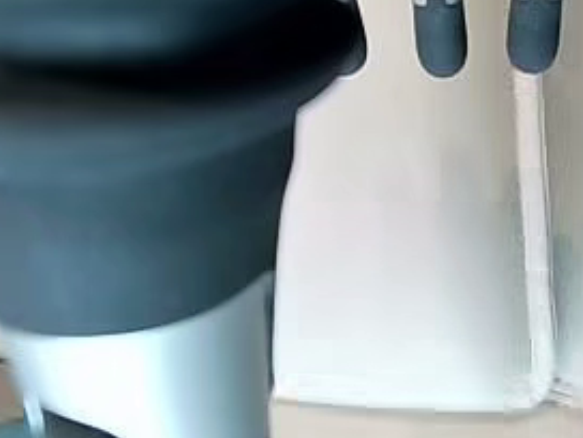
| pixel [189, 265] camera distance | 68 mm |
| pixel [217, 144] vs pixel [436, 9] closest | pixel [217, 144] |
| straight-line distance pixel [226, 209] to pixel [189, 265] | 7 mm |
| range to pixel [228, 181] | 63 mm |
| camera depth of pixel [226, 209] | 65 mm |
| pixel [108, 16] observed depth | 50 mm |
